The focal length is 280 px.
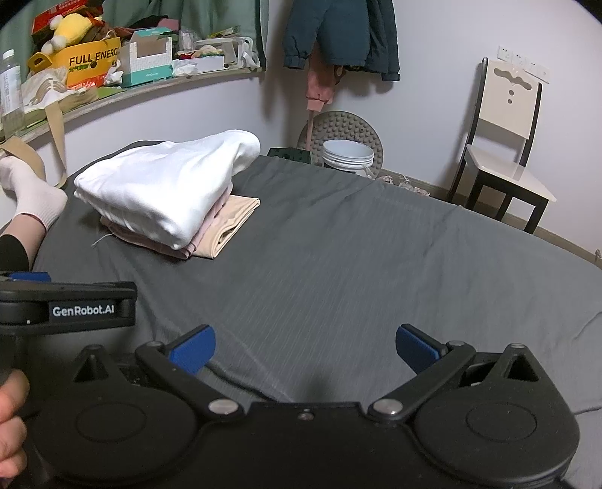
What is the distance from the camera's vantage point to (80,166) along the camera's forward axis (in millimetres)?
474

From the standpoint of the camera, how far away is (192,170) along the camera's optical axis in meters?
0.286

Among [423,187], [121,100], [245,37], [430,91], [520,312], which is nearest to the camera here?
[520,312]

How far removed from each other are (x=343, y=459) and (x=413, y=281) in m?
0.283

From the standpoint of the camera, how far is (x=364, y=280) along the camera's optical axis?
0.298 metres

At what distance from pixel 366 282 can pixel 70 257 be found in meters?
0.382

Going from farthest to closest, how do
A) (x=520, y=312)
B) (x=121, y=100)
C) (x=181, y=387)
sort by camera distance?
(x=121, y=100) > (x=520, y=312) > (x=181, y=387)

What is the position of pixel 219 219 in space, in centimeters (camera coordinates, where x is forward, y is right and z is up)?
(34.3, -11.1, 5.4)

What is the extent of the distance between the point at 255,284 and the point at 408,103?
1.422m

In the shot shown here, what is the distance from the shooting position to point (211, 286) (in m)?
0.275

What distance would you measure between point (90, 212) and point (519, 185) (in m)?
1.321

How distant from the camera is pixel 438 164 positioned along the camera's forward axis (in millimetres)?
1397

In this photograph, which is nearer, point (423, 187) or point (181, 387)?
point (181, 387)

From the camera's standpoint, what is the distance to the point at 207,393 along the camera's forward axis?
61 millimetres

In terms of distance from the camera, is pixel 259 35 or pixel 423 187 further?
pixel 423 187

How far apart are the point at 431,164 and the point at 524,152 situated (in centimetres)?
56.3

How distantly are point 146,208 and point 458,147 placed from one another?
154.0 cm

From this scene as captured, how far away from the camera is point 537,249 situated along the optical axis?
37.3cm

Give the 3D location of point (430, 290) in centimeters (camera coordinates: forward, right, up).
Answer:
(29.2, 13.7, -3.2)

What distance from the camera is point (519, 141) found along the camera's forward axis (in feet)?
3.453

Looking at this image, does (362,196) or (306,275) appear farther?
(362,196)

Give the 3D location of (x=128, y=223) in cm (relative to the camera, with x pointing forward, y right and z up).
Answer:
(28.0, -21.1, 4.5)

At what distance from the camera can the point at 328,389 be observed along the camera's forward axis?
0.204 m
